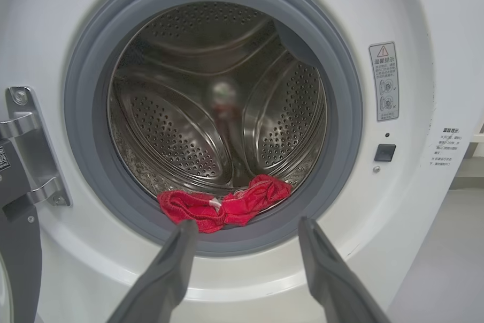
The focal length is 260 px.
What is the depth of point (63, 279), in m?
0.349
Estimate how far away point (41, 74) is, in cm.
24.1
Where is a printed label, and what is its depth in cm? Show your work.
Position in the image: (383, 55)
Opposite edges: (381, 43), (390, 119)
Apparent span = sqrt((390 - 381)**2 + (119 - 43)**2) = 77 px
Physical span ~ 8.1 cm
Distance from the camera = focal length * physical span / apparent span = 260 * 8.1 / 77 = 27.4 cm
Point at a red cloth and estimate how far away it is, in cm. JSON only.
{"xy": [184, 205], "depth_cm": 39.9}
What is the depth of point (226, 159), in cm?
67.5
